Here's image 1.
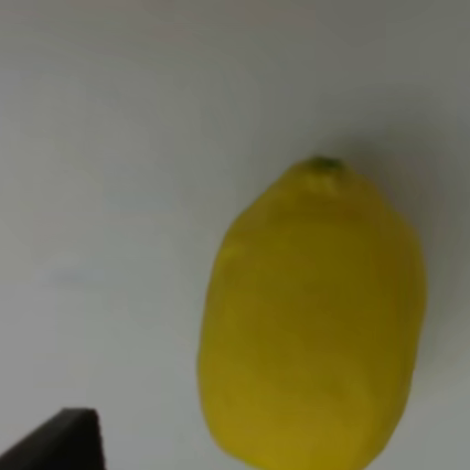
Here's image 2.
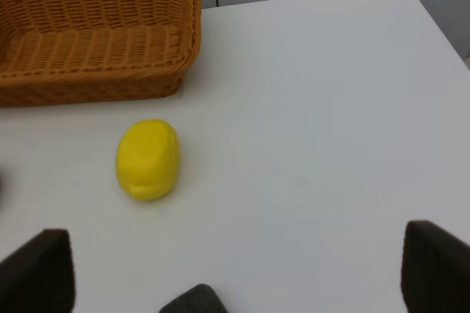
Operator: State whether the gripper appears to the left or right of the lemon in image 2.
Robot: right
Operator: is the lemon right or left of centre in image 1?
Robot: right
